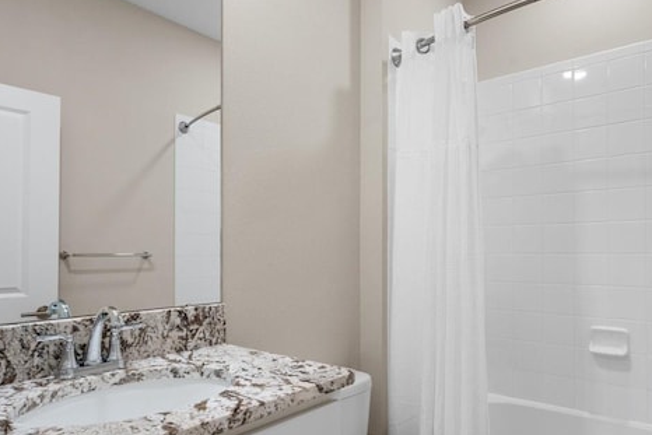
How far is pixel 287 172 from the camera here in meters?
1.64

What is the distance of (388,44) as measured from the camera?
1.91m

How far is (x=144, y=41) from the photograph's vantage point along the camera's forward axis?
4.33 ft

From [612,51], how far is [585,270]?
101 cm

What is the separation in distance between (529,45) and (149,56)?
186 cm

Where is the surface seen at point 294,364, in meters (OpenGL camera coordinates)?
(-0.07, -0.36, -1.10)

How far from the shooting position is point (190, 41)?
1398mm

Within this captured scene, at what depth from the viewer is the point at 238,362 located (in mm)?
1138

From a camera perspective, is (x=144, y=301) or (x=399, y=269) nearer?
(x=144, y=301)

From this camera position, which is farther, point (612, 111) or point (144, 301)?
point (612, 111)

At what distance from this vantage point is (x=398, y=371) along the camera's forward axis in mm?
1682

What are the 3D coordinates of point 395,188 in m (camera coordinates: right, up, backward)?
(0.27, 0.11, -1.76)

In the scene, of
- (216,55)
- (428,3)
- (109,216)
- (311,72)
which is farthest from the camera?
(428,3)

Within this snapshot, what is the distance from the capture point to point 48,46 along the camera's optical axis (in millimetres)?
1134

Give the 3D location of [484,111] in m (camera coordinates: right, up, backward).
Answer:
(0.86, 0.57, -2.42)

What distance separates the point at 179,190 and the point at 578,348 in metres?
1.86

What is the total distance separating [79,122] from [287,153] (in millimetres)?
656

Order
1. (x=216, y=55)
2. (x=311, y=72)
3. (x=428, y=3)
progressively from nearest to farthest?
1. (x=216, y=55)
2. (x=311, y=72)
3. (x=428, y=3)

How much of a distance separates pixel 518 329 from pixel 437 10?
1.66 metres

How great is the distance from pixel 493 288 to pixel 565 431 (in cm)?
74

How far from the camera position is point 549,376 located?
2.08 meters

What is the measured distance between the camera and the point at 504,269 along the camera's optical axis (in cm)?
228
